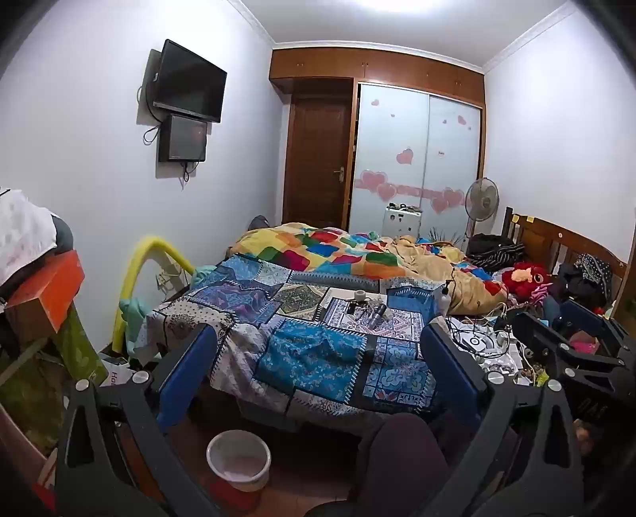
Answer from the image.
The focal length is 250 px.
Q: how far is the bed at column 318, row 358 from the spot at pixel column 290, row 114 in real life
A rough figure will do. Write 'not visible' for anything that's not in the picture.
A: Roughly 3.3 metres
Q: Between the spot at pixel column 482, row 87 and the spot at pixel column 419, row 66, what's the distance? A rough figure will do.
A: Roughly 0.8 metres
